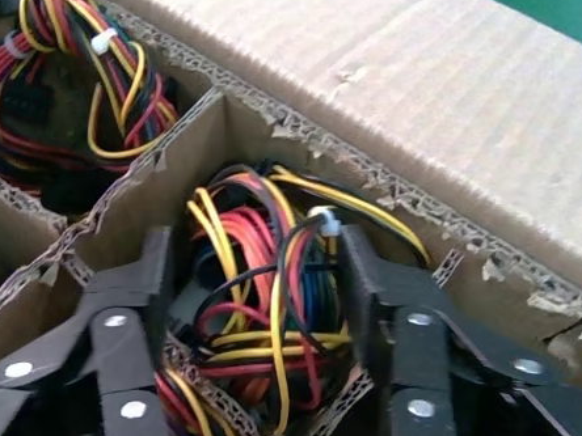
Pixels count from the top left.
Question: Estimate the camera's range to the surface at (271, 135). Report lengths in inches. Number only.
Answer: 7.7

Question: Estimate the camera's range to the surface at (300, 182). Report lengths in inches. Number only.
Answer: 7.6

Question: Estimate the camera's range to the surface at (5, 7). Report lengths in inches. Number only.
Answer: 8.1

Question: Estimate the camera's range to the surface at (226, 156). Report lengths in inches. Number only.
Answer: 8.4

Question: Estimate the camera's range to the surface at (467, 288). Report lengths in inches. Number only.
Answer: 7.3

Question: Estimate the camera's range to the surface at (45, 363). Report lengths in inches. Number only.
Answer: 3.9

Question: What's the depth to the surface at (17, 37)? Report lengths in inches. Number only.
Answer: 8.2

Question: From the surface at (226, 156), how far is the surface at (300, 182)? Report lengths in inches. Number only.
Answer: 1.4

